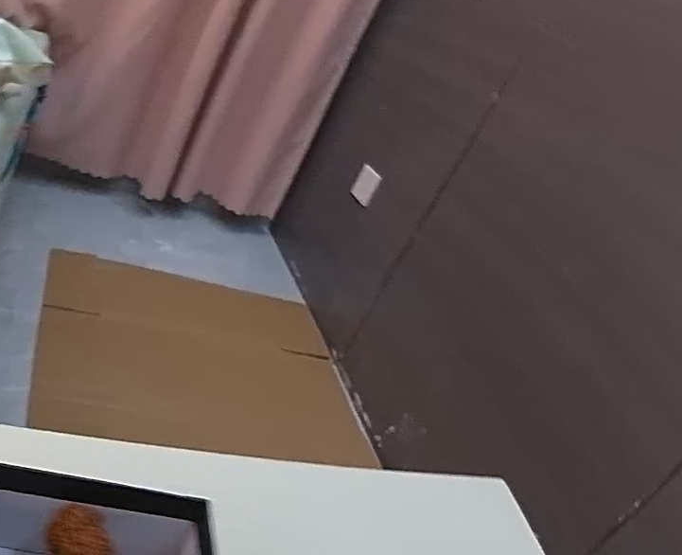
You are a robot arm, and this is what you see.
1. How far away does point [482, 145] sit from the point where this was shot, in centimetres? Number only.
111.6
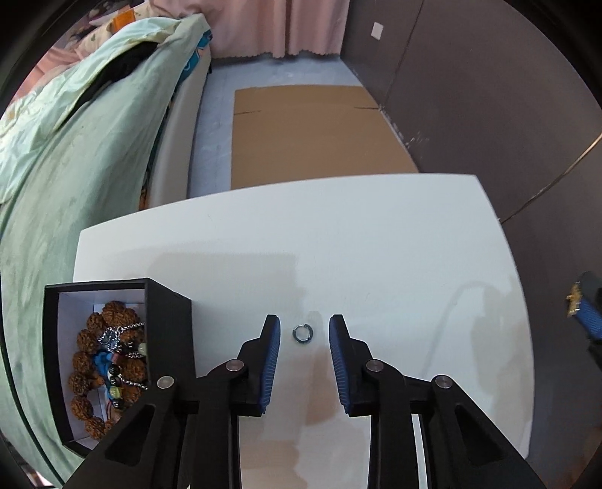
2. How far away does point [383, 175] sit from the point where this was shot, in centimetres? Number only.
18.5
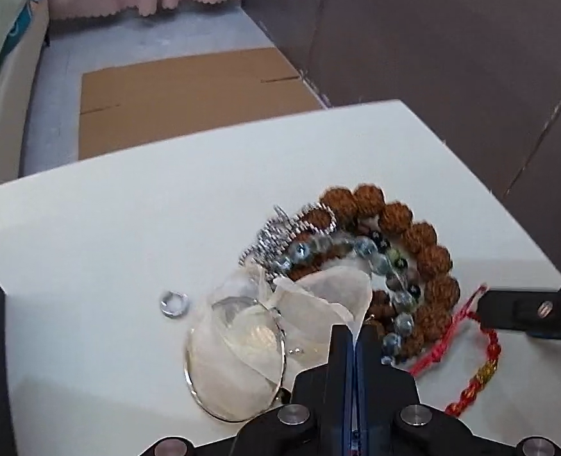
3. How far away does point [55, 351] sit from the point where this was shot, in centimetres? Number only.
14.9
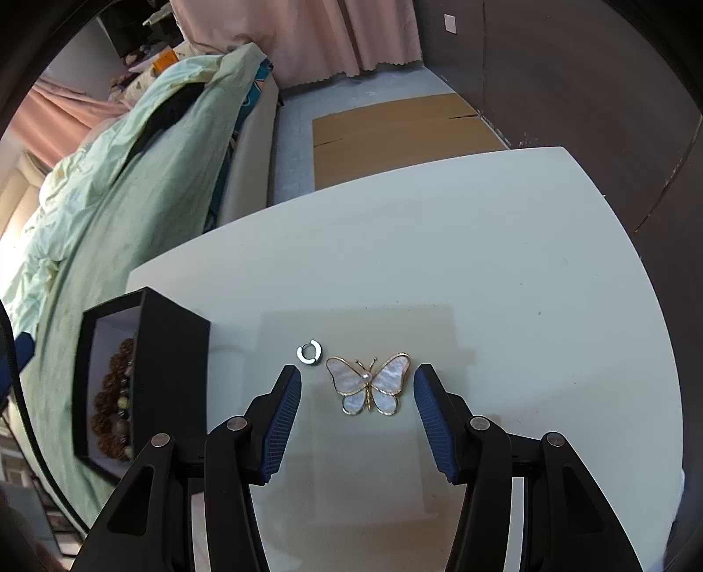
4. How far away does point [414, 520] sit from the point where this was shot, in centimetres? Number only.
9.6
